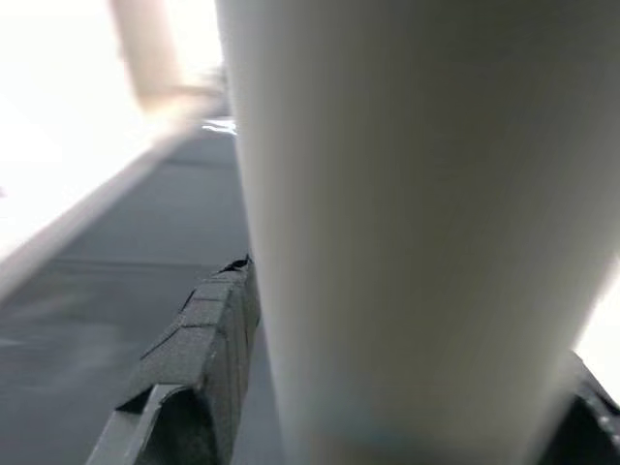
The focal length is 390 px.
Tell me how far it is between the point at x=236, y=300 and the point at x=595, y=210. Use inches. 2.4 inches
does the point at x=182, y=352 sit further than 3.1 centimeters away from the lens yes
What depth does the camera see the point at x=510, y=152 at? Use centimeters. 4.7 centimeters
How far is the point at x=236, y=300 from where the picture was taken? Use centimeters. 7.6 centimeters
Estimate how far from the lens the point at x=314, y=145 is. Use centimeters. 5.2 centimeters
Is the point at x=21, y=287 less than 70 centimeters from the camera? yes
